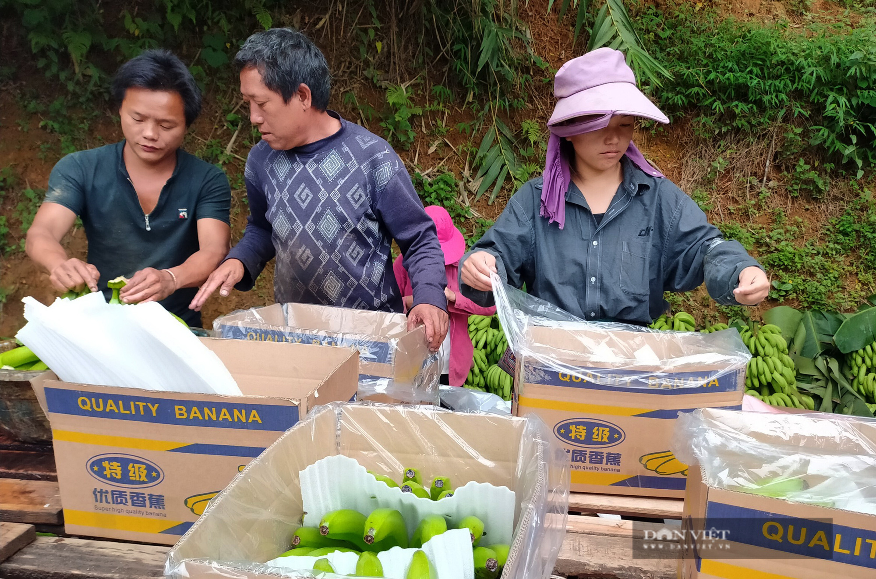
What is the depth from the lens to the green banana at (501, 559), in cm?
88.1
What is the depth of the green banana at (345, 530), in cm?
92.3
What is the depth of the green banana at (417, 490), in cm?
97.9
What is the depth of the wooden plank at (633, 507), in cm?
136.8
